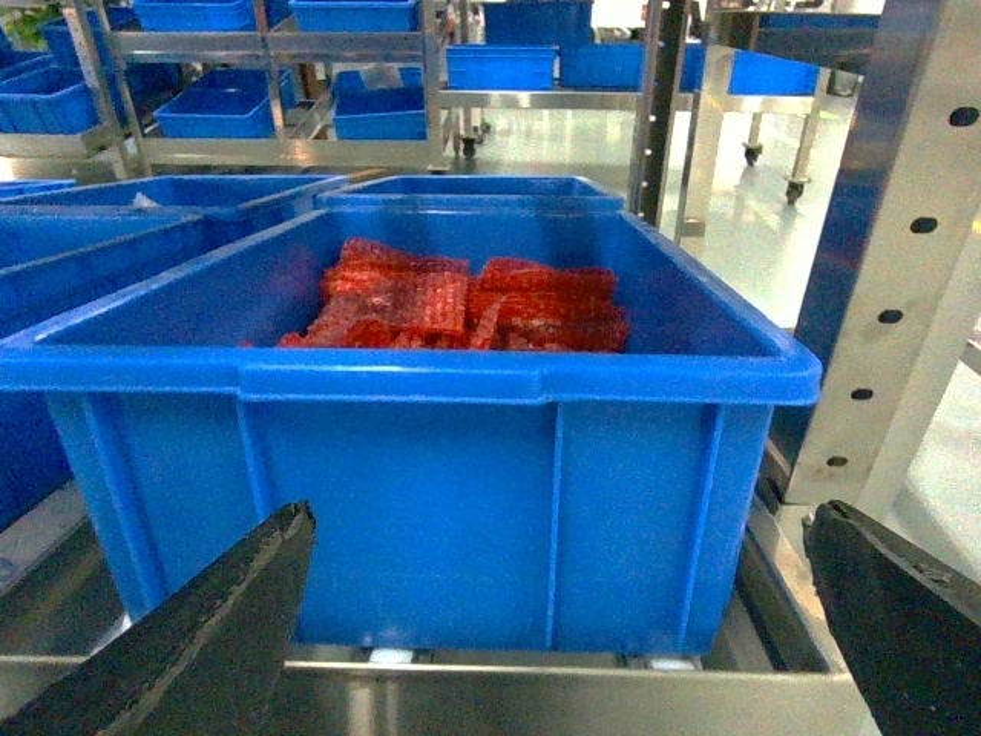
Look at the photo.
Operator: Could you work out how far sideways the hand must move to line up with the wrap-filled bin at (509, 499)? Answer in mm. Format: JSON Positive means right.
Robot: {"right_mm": -7}
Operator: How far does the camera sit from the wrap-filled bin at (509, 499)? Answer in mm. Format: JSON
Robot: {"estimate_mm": 268}
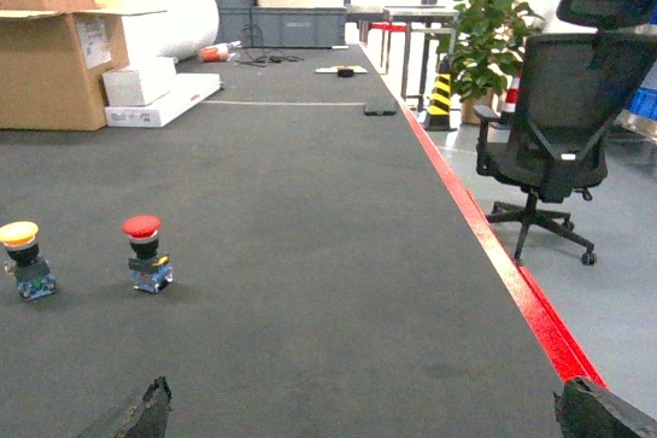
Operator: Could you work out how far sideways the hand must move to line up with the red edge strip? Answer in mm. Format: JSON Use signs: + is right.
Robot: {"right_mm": 223}
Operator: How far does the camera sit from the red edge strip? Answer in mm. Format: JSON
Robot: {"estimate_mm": 464}
